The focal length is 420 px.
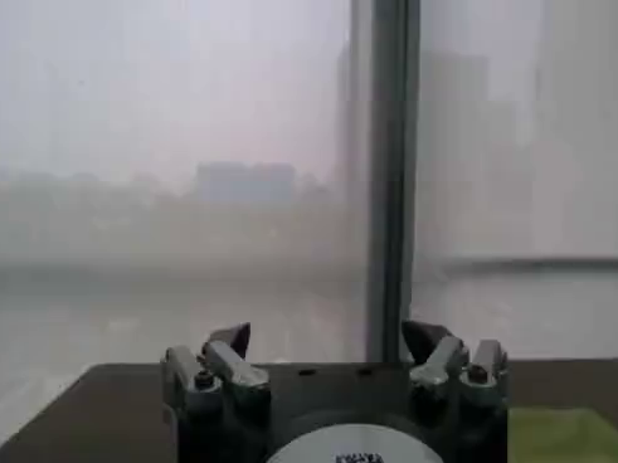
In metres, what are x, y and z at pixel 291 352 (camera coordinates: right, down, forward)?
(-0.030, 0.209, 0.715)

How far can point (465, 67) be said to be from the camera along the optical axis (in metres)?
0.697

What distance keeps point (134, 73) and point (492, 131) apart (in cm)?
59.6

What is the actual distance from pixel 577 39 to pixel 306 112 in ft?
1.566

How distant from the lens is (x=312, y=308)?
0.720 m

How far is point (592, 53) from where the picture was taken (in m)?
0.709

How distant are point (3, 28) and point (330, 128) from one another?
0.516m

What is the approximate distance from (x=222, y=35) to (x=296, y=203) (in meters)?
0.286

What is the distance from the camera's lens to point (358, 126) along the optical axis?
69.7cm

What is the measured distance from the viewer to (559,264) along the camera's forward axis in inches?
29.91

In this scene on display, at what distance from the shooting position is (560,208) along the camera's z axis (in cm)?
74.6

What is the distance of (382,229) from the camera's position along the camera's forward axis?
70.7 centimetres

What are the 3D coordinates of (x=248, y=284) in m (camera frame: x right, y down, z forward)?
(-0.102, 0.090, 0.702)

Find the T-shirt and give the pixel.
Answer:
(564, 434)

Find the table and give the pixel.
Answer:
[97, 404]

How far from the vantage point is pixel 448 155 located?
2.348 feet
